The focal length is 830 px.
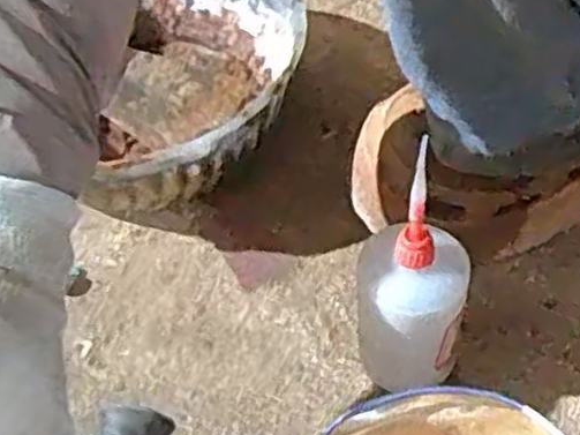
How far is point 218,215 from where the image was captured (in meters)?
0.517

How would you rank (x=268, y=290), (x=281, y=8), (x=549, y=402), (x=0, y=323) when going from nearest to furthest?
(x=0, y=323) < (x=549, y=402) < (x=268, y=290) < (x=281, y=8)

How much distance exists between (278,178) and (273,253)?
5.6 cm

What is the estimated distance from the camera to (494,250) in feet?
1.550

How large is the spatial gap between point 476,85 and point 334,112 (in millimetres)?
238

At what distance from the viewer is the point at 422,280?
37.9 cm

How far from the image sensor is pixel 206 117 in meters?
0.557

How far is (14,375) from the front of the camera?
0.933 ft

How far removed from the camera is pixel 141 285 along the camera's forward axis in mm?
499

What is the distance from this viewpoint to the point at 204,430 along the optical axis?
1.439 feet

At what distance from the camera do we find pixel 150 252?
1.679 feet

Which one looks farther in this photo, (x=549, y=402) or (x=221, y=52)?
(x=221, y=52)

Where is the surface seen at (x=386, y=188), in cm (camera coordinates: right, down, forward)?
(5.4, -1.6, 46.0)

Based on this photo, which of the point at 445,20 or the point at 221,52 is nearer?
the point at 445,20

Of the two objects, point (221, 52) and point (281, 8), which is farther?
point (221, 52)

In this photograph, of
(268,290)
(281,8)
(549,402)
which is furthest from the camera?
(281,8)

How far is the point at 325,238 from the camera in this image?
0.511 metres

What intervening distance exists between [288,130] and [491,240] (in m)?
0.160

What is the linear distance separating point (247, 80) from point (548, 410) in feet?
0.990

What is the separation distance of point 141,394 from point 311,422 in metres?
0.094

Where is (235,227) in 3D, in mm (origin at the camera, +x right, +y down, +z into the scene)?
(-31, 7, 513)

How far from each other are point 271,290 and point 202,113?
13.7 cm

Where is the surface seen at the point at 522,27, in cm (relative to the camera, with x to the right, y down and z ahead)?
(8.1, -6.6, 28.4)
